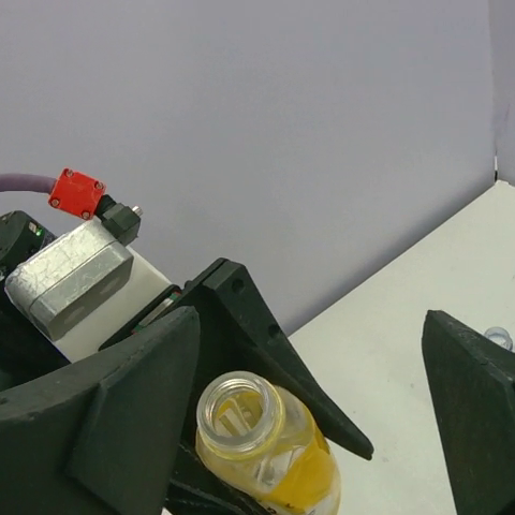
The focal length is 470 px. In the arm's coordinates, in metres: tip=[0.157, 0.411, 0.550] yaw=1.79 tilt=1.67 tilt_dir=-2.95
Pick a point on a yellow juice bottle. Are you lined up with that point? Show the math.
Yellow juice bottle: at (263, 450)
Spot straight below the gripper: below the picture
Error right in the picture ≈ -0.026 m
Error up in the picture ≈ -0.027 m (as if seen from straight overhead; perspective puts the point's pixel above the landing spot)
Picture right, in the arm's axes = (cos(yaw), sin(yaw)) = (cos(1.79), sin(1.79)) = (-0.217, 0.976)
Picture up, in the arm's axes = (-sin(yaw), cos(yaw)) = (-0.976, -0.217)
Move = error right * picture right + error up * picture up = -0.026 * (-0.217, 0.976) + (-0.027) * (-0.976, -0.217) = (0.032, -0.020) m
Goal = tip + move = (0.157, 0.411) + (0.032, -0.020) = (0.189, 0.391) m
Length of the move = sqrt(0.032^2 + (-0.020)^2) = 0.038 m
Lined up (within 0.02 m)? 0.038 >= 0.02, so no
